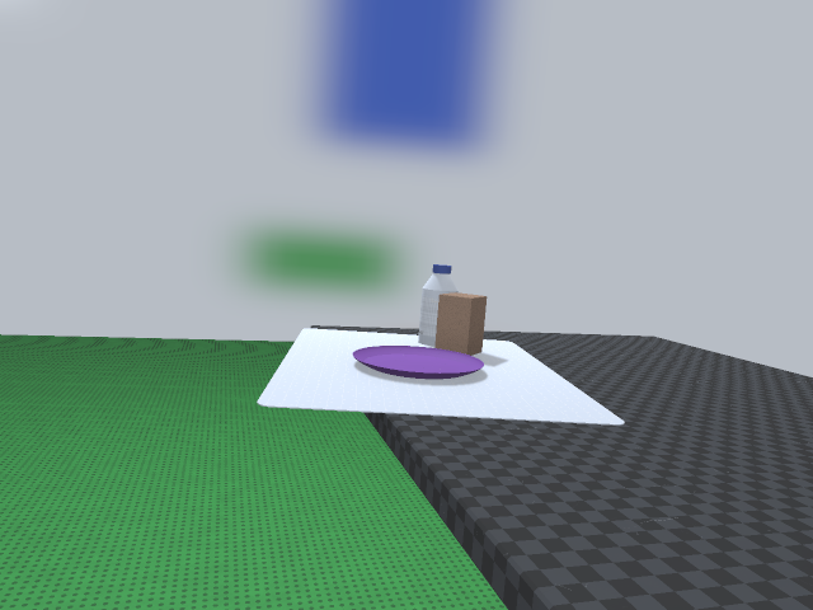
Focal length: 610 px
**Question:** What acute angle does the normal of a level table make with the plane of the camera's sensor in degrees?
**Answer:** 6

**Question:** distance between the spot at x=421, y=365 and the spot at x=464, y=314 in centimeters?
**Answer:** 13.1

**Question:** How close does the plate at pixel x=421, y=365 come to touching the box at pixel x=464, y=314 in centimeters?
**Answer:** 3.2

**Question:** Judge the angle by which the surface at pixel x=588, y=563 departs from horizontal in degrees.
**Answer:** 0

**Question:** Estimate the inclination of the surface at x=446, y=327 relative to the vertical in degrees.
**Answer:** 0

